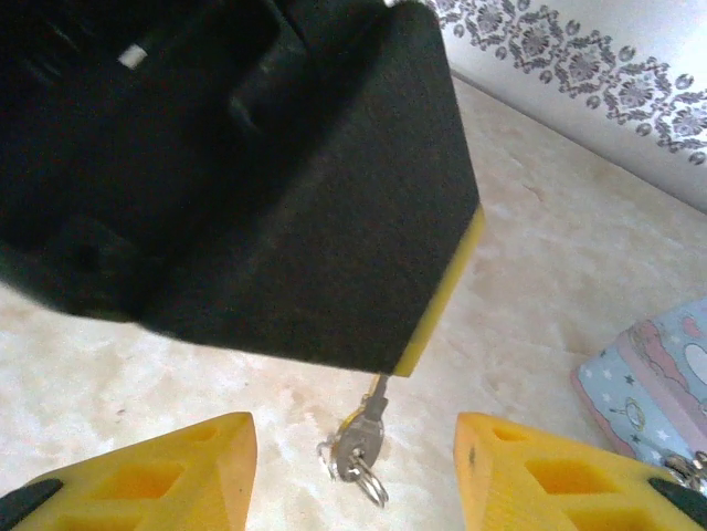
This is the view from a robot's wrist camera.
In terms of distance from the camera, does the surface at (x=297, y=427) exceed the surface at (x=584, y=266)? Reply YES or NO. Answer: NO
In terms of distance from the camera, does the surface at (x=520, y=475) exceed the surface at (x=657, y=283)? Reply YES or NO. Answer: NO
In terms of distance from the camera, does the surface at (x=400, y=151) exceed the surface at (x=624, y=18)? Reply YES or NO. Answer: NO
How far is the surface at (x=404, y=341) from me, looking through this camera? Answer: Around 6.7 cm
